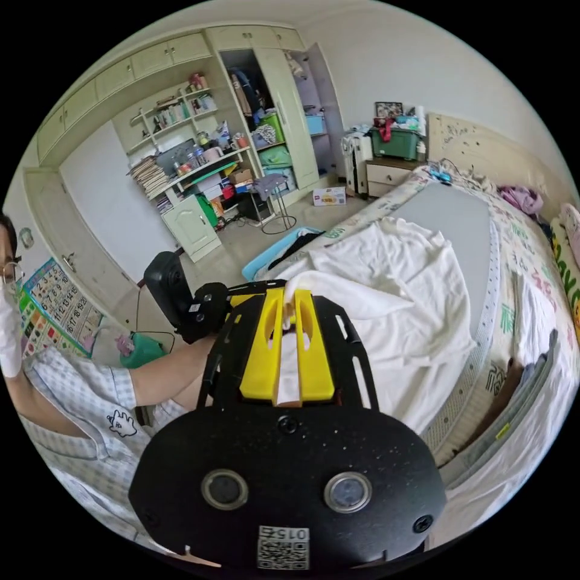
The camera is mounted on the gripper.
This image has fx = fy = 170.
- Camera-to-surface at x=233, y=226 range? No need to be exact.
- The camera is 2.3 m from the surface at x=233, y=226.
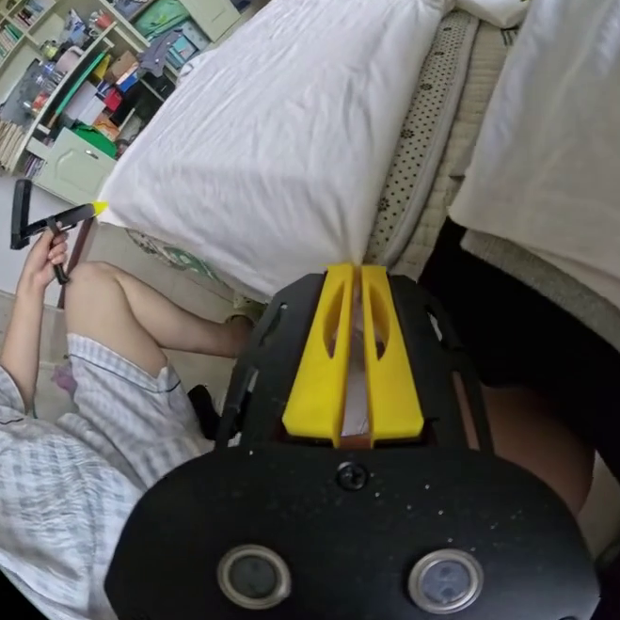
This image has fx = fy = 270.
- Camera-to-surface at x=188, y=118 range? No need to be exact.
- The camera is 0.3 m from the surface at x=188, y=118.
